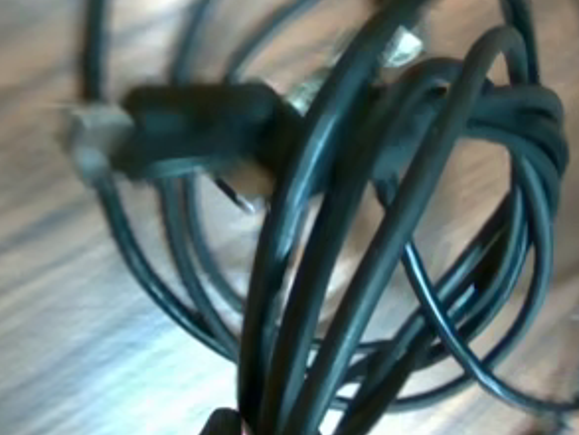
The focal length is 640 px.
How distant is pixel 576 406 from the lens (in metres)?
0.251

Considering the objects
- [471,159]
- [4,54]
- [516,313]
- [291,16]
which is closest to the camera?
[4,54]

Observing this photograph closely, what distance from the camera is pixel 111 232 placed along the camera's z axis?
0.532 feet

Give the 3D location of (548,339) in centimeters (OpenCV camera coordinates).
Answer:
(9.5, 4.5, 23.7)

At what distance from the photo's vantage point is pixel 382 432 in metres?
0.218

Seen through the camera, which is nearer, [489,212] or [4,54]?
[4,54]

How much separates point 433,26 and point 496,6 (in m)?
0.023

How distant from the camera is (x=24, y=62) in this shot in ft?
0.471

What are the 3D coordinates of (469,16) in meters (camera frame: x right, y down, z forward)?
(0.053, -0.059, 0.189)

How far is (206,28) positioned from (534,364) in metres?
0.170

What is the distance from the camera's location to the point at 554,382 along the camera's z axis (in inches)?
9.65

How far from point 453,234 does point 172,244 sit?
0.297ft

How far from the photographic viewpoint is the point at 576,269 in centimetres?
23.2

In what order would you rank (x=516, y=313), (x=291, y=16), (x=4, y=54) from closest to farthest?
(x=4, y=54) < (x=291, y=16) < (x=516, y=313)

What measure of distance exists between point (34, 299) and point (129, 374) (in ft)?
0.112

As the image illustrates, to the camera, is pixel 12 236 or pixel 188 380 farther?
pixel 188 380

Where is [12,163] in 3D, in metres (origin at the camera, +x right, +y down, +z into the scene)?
(-0.065, -0.013, 0.149)

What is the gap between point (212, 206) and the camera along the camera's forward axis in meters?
0.171

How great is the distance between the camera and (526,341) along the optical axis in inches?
9.16

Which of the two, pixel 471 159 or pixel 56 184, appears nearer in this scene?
pixel 56 184

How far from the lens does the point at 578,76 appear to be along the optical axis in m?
0.206

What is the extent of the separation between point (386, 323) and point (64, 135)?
0.114 meters
